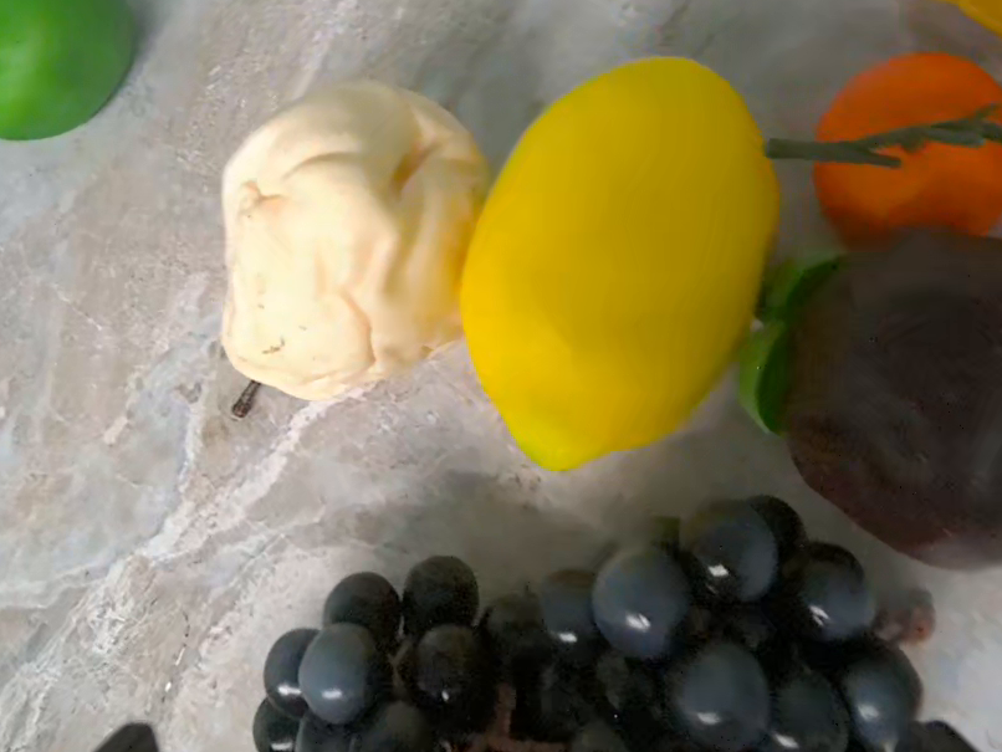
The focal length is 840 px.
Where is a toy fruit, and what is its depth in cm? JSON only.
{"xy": [611, 284], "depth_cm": 17.1}
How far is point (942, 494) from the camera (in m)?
0.144
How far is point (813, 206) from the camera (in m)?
0.208
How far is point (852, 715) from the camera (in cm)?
15.8
